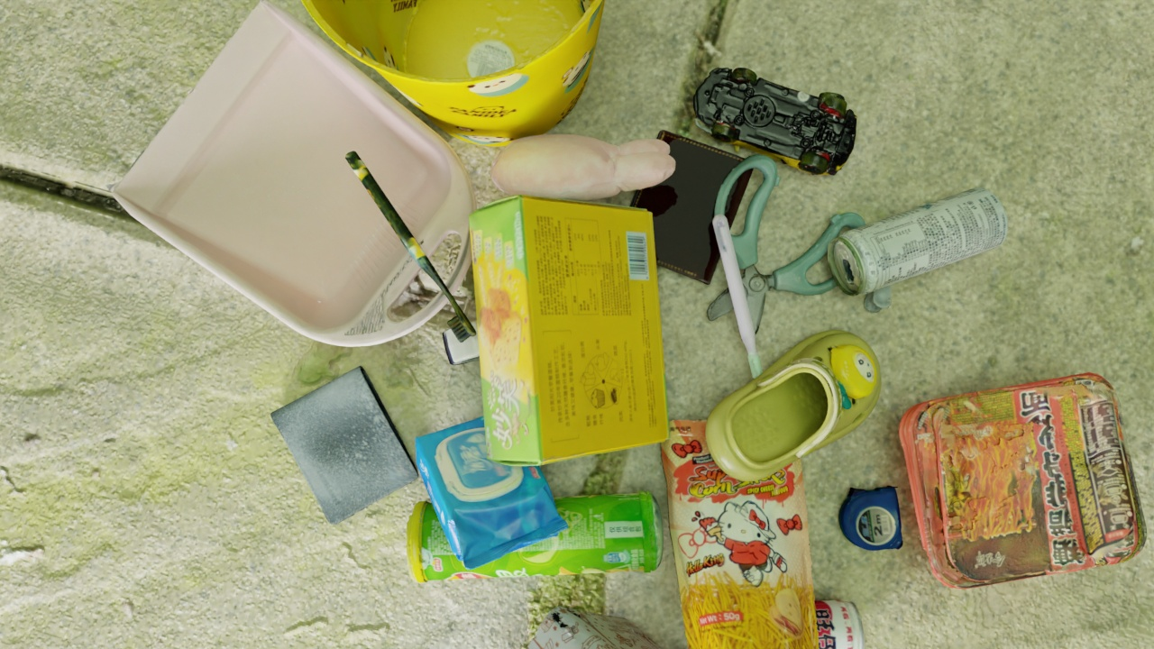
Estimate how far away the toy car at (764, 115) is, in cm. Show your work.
Edges: (696, 89), (854, 146)
Real span across the view: about 15.4 cm
Span in pixels = sqrt((854 - 696)^2 + (146 - 89)^2) = 168 px
Focal length: about 830 px
Distance = focal length * real span / span in pixels = 830 * 15.4 / 168 = 76.1 cm
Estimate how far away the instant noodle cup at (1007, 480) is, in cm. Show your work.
Edges: (913, 502), (1130, 460)
Real span across the view: about 19.4 cm
Span in pixels = sqrt((1130 - 913)^2 + (502 - 460)^2) = 221 px
Distance = focal length * real span / span in pixels = 830 * 19.4 / 221 = 72.9 cm
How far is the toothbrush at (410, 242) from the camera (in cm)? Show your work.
Edges: (352, 151), (467, 337)
Real span across the view: about 17.8 cm
Span in pixels = sqrt((467 - 352)^2 + (337 - 151)^2) = 219 px
Distance = focal length * real span / span in pixels = 830 * 17.8 / 219 = 67.5 cm
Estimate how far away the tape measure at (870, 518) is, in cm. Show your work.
Edges: (876, 488), (876, 550)
Real span across the view: about 5.7 cm
Span in pixels = 550 - 488 = 62 px
Distance = focal length * real span / span in pixels = 830 * 5.7 / 62 = 76.3 cm
